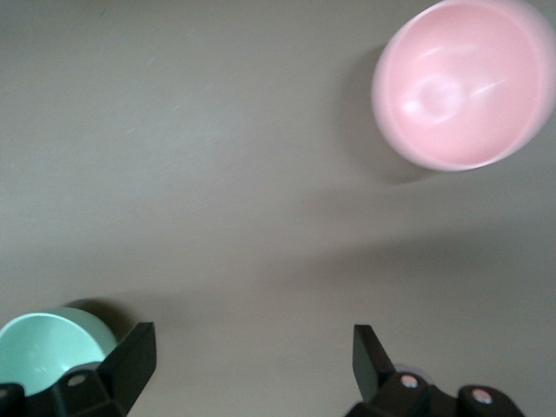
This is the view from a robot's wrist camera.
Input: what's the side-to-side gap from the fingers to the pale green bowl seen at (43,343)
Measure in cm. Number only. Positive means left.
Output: +27.5
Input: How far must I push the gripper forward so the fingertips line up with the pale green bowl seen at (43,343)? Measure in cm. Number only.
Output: 23.0
